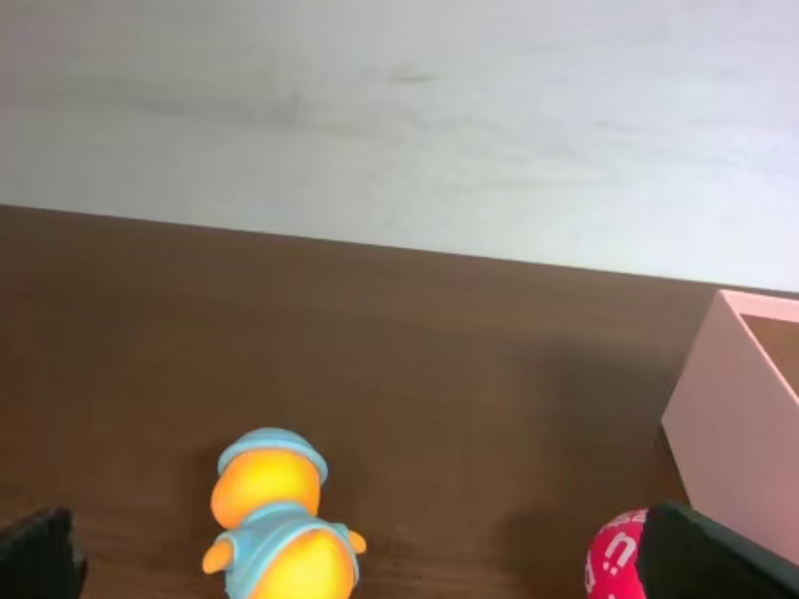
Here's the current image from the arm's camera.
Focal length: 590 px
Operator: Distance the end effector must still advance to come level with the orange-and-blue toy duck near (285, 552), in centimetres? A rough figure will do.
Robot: Approx. 11 centimetres
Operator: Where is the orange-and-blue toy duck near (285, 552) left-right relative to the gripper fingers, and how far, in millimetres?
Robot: Left 33 millimetres
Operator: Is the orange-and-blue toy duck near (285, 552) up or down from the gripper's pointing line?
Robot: Down
